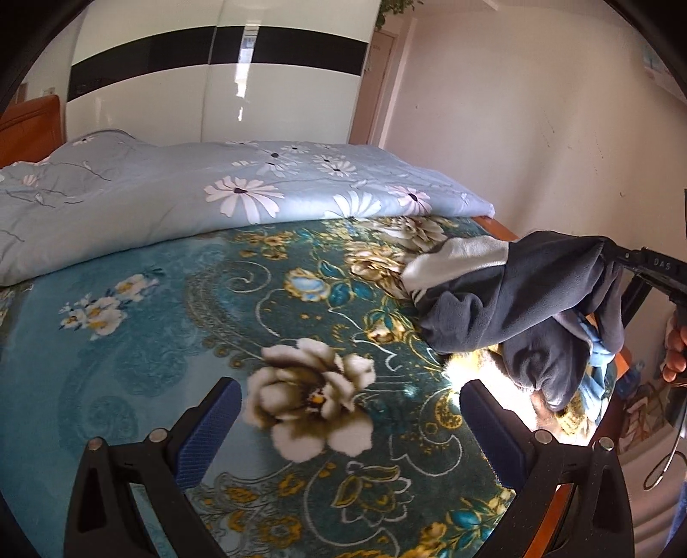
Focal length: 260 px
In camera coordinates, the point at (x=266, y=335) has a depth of 33.9 centimeters.
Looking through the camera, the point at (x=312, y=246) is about 52.1 centimeters away.
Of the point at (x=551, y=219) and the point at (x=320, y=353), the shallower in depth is the point at (x=320, y=353).
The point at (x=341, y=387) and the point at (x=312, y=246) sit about 31.5 centimeters from each other.
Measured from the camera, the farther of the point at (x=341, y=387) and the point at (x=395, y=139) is the point at (x=395, y=139).
